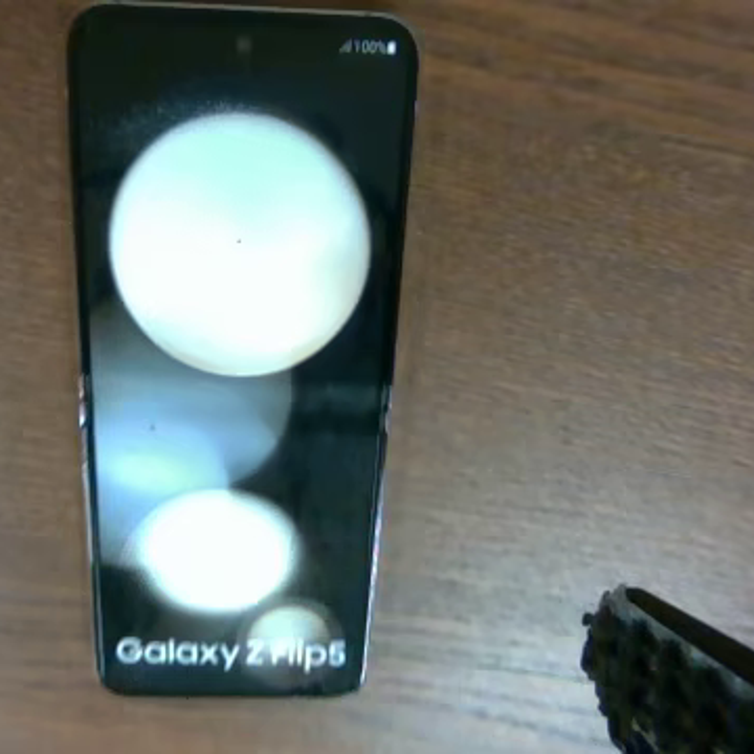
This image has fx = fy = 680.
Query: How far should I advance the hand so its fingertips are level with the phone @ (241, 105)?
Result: 79 mm
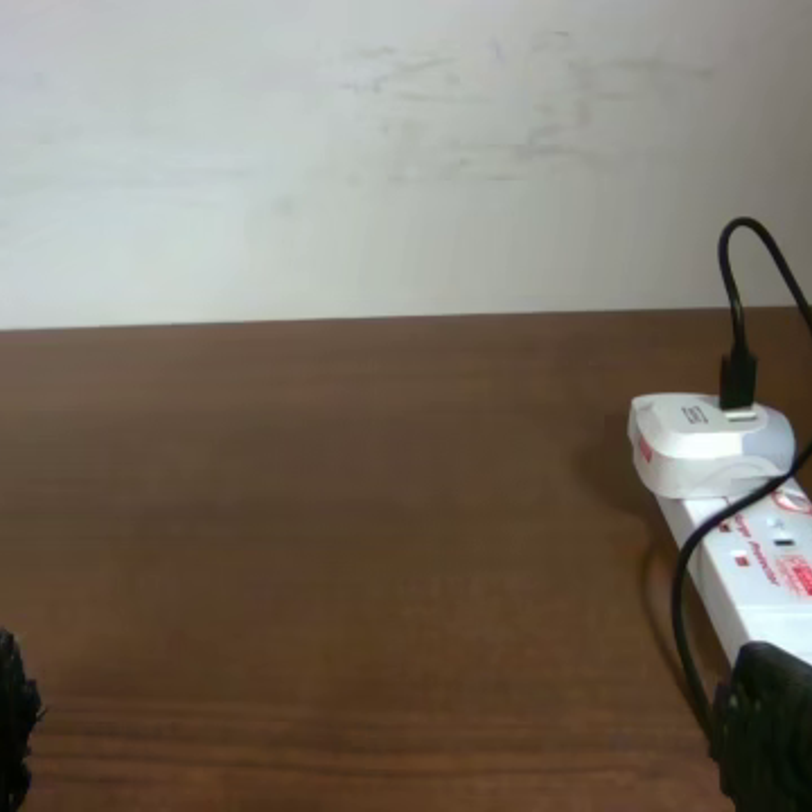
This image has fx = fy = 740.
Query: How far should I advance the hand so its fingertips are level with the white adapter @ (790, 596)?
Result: 163 mm
